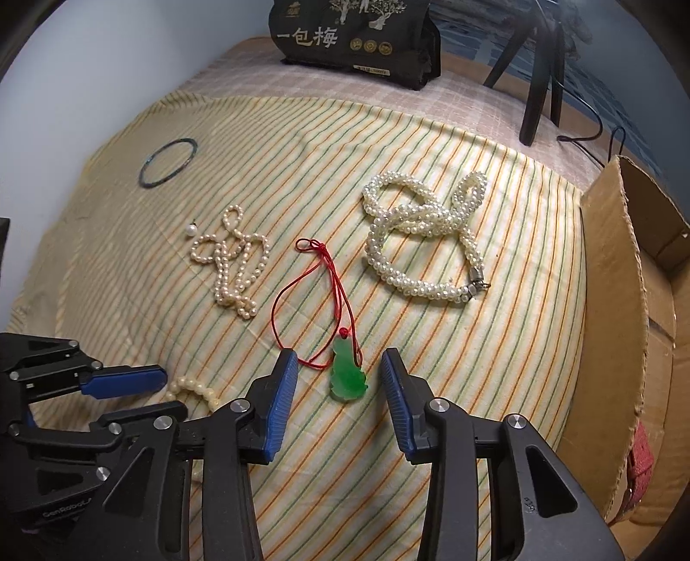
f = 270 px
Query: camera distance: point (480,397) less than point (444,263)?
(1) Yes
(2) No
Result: 1
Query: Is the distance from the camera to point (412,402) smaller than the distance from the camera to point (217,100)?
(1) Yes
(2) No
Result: 1
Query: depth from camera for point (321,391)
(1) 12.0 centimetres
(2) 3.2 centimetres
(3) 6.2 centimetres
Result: 1
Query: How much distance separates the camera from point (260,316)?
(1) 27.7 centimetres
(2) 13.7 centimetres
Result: 2
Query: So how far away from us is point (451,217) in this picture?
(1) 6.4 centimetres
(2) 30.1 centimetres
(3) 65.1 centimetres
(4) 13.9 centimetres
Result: 4
